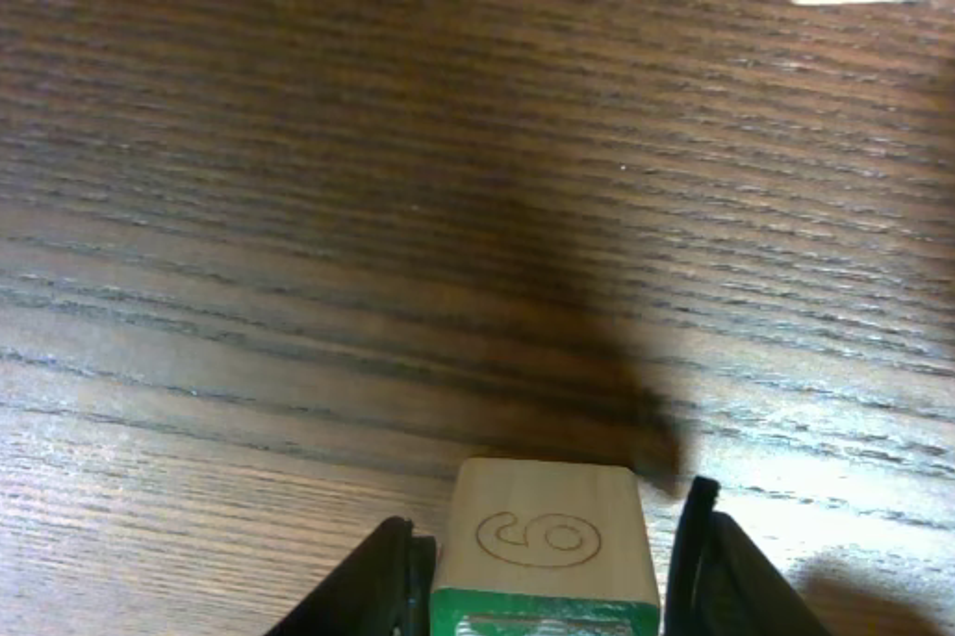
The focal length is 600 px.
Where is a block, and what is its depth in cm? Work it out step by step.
Position in the image: (546, 592)
Edge pixels: (440, 562), (651, 562)
Span in pixels = 651 - 440 = 211 px
Actual span ~ 2.9 cm
Distance = focal length * actual span / span in pixels = 600 * 2.9 / 211 = 8.2 cm
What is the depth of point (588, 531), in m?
0.085
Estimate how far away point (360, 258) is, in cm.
9.2
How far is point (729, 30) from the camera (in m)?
0.078
